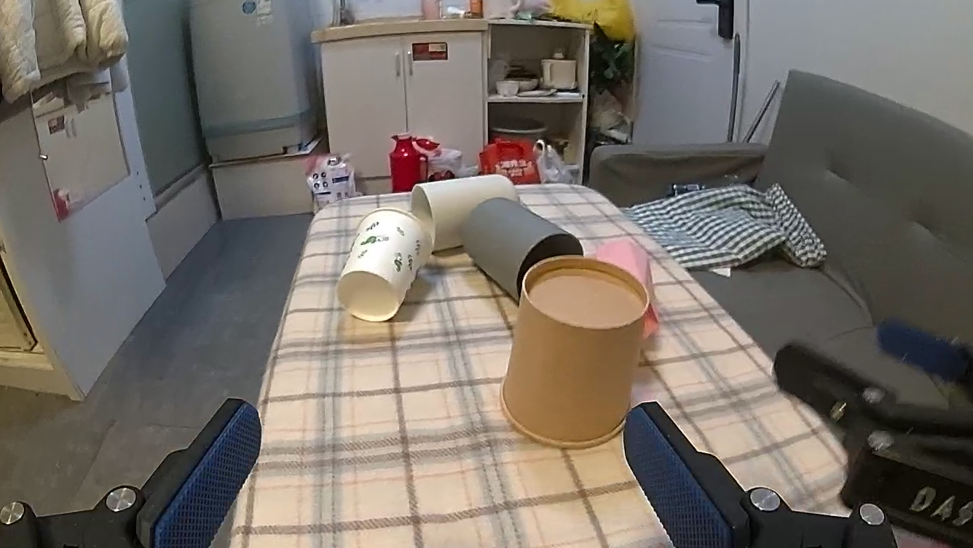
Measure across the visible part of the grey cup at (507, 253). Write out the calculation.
Actual span ≈ 7.1 cm
Edge pixels: (486, 276), (542, 217)
Apparent span = √((542 − 486)² + (276 − 217)²) = 81 px
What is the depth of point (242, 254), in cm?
163.3
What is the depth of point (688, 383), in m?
0.29
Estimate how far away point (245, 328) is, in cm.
122.5
